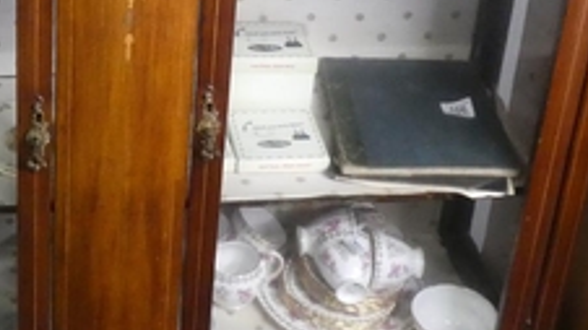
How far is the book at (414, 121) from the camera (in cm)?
172.1
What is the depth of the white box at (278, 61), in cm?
168.5
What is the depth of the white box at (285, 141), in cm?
168.0
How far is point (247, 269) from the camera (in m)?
1.829
